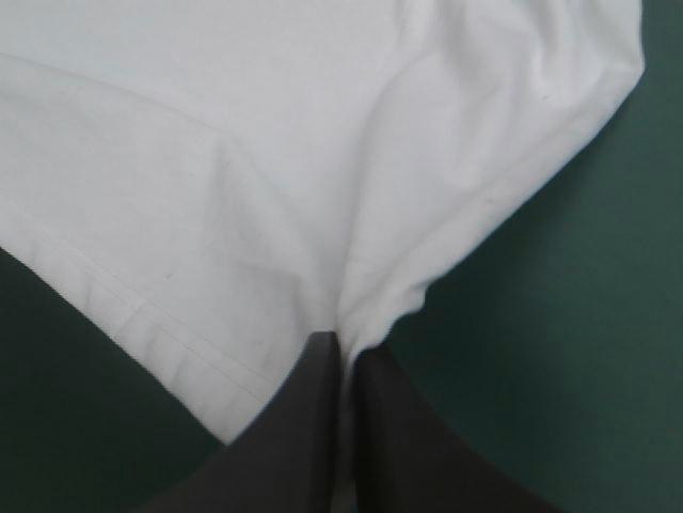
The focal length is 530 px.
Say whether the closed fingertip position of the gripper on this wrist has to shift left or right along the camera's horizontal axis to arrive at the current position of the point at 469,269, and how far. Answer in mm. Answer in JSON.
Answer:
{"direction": "right", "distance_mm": 67}

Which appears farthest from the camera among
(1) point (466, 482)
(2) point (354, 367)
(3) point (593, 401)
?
(3) point (593, 401)

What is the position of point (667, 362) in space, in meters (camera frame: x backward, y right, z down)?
(-0.247, 0.152, 0.061)

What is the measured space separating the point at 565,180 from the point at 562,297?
6.1cm

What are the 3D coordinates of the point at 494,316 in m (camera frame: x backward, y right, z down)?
(-0.271, 0.079, 0.044)

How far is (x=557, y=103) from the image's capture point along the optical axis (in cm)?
27.3

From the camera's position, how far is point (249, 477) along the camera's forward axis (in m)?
0.066

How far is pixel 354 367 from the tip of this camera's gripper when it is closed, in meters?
0.018

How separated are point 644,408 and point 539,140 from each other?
0.445 feet

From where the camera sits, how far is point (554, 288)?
0.267 metres

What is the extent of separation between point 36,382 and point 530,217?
0.310 meters

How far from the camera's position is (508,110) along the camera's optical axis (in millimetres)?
272

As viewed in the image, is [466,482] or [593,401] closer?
[466,482]

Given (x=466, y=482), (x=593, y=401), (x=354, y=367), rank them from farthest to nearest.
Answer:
(x=593, y=401)
(x=354, y=367)
(x=466, y=482)

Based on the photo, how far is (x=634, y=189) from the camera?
26.7 centimetres

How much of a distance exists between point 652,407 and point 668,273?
6.3 cm

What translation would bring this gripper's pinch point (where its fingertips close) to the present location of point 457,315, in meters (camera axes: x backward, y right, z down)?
(-0.153, 0.060, 0.012)

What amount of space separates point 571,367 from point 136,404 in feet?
0.790

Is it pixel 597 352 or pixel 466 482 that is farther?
pixel 597 352

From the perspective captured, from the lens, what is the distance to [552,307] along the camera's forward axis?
265 millimetres

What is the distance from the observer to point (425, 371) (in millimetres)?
275

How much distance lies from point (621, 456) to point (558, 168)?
0.459 feet

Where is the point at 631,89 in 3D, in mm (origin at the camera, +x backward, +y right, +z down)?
(-275, 151, -74)

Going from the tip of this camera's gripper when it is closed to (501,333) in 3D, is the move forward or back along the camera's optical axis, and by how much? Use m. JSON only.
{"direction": "forward", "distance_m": 0.146}

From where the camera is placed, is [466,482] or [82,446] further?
[82,446]

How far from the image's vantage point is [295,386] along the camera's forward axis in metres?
0.093

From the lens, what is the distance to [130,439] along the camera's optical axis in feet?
1.013
